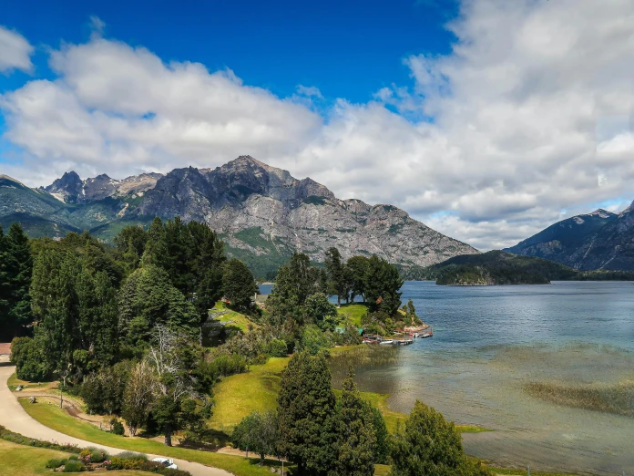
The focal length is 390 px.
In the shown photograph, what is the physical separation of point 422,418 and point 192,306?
5494cm

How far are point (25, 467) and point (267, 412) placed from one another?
1908 centimetres

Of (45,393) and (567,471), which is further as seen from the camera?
(45,393)

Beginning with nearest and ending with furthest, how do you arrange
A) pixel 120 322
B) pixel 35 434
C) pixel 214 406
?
pixel 35 434 < pixel 214 406 < pixel 120 322

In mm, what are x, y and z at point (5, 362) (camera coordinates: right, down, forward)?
(-51400, 20513, 64554)

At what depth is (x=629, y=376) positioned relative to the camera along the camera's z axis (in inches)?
2720

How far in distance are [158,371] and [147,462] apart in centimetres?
1683

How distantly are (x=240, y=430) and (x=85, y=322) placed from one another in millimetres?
31031

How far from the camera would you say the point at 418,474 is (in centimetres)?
2714

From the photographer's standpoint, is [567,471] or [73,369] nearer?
[567,471]

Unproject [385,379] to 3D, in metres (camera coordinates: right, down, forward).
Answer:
(13.14, 27.05, 74.13)

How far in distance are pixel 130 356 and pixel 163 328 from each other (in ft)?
23.9

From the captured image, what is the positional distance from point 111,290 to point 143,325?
9.99 metres

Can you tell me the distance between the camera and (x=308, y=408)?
33190 mm

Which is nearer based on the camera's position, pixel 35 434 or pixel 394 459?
pixel 394 459

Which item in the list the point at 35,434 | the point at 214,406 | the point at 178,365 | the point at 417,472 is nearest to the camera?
the point at 417,472

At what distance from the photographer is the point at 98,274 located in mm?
62796

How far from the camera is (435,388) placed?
67.1m

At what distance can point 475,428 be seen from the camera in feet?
161

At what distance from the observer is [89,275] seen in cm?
5904

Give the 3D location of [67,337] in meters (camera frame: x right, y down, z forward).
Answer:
(-34.44, 13.81, 54.10)

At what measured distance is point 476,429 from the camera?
48544 millimetres

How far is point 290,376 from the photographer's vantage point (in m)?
35.0
